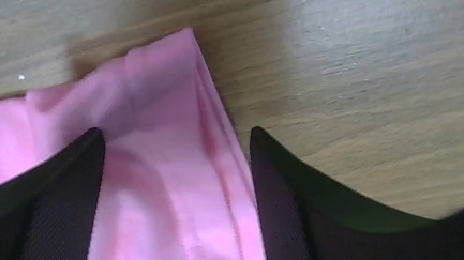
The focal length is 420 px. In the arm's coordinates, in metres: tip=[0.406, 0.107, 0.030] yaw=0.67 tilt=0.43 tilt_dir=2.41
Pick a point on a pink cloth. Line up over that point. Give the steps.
Pink cloth: pixel (178, 229)
Going straight down, the gripper lands at: (175, 131)
Gap right in the picture ≈ 0.000 m
Gap up in the picture ≈ -0.045 m
Picture right, in the arm's axes = (cos(yaw), sin(yaw)) = (cos(0.67), sin(0.67)) = (0.784, 0.621)
Picture up, in the arm's axes = (-sin(yaw), cos(yaw)) = (-0.621, 0.784)
Move = gap right · picture right + gap up · picture up = 0.000 · (0.784, 0.621) + (-0.045) · (-0.621, 0.784) = (0.028, -0.035) m
Goal = tip + move = (0.406, 0.107) + (0.028, -0.035) = (0.434, 0.072) m
Distance to move = √(0.028² + (-0.035)²) = 0.045 m
Already lined up (within 0.02 m)? 0.045 ≥ 0.02, so no
